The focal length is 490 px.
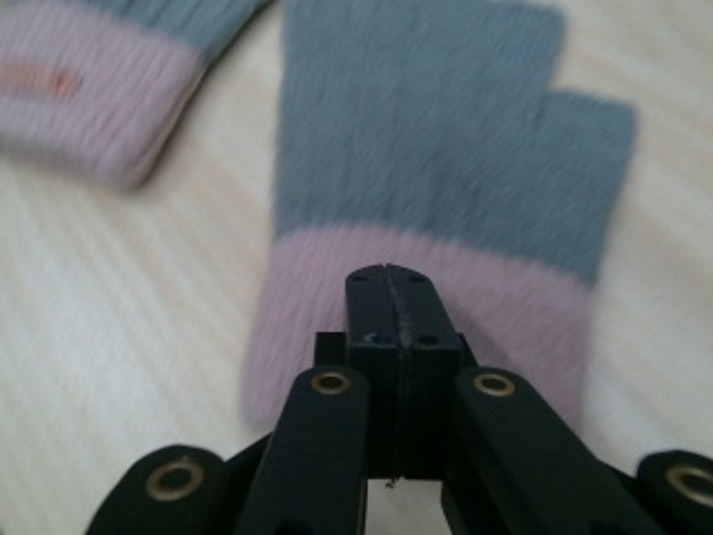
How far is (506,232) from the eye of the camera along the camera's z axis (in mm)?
139

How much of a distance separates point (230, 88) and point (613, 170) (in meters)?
0.12

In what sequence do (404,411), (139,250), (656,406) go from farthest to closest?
(139,250) → (656,406) → (404,411)

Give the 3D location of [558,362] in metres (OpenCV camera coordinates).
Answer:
(0.052, 0.025, 0.127)

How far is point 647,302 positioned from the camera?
132 mm

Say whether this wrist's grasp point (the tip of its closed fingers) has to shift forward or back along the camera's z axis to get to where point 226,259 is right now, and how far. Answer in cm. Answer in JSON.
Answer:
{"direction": "forward", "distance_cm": 2.9}

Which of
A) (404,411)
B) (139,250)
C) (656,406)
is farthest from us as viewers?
(139,250)

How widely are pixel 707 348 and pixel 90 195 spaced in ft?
0.60

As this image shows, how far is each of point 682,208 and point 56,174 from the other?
19.2 cm

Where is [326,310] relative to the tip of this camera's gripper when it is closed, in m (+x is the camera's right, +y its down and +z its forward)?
(-0.011, 0.004, 0.007)

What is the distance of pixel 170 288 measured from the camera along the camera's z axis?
139 millimetres

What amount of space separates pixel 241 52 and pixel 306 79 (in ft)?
0.09

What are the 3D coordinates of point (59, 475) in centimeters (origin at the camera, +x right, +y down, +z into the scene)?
(-7.8, 5.5, 12.3)

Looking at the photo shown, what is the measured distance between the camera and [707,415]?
12.2 centimetres

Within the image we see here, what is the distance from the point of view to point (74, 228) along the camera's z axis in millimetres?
147

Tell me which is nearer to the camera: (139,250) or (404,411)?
(404,411)

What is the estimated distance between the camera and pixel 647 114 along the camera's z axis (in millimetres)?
152

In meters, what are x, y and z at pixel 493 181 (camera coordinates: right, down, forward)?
(0.039, -0.024, 0.139)

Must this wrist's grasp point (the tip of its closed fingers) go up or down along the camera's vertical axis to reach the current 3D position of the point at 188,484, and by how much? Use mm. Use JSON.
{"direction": "down", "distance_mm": 18}

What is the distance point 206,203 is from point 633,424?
0.432ft

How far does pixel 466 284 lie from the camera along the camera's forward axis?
123mm

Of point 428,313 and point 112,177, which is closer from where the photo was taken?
point 428,313

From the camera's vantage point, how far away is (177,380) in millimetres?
130

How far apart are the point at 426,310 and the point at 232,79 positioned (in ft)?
0.39

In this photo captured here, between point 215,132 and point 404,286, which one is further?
point 215,132

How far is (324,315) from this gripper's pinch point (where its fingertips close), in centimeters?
1.5

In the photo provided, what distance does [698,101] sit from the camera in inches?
6.03
